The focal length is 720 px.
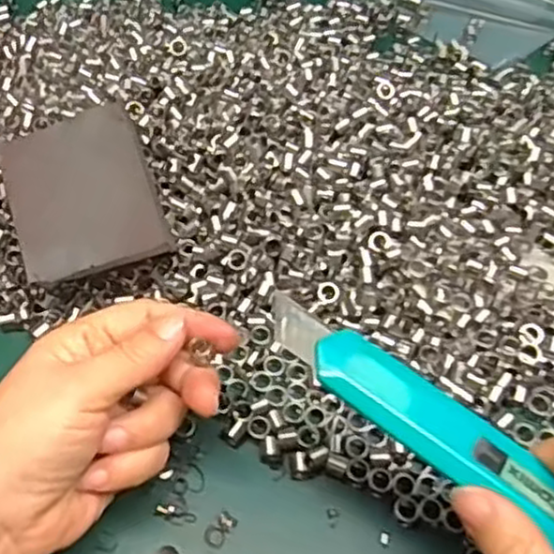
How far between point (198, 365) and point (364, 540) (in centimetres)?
10.2

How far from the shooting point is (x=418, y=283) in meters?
0.37

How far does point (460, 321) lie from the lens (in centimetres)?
35.8

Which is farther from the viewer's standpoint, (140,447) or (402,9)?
(402,9)

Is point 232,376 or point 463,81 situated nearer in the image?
point 232,376

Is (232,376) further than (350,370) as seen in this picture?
Yes

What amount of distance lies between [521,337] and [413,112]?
142mm

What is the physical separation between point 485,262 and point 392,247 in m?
0.05

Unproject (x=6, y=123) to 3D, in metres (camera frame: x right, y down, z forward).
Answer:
(-0.157, -0.089, 0.403)

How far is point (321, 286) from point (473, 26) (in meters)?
0.26

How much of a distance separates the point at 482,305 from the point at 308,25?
24.7 centimetres

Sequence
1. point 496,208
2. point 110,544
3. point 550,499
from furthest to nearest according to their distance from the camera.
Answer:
point 496,208, point 110,544, point 550,499

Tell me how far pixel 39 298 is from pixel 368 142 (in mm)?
192

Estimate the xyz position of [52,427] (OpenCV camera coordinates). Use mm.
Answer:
(-79, 53, 254)

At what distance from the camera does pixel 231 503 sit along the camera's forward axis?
12.57 inches

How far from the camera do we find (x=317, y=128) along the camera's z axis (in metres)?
0.39

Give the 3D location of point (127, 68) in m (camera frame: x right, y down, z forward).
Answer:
(-0.089, -0.123, 0.415)

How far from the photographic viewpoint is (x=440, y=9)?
0.52 metres

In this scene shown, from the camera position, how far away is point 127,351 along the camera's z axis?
27.8cm

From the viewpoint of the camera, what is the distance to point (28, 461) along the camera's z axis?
0.823 feet

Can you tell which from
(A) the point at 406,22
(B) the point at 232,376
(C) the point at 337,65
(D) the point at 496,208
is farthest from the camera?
(A) the point at 406,22

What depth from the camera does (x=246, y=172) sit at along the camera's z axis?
37.8 centimetres

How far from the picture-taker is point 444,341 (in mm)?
357
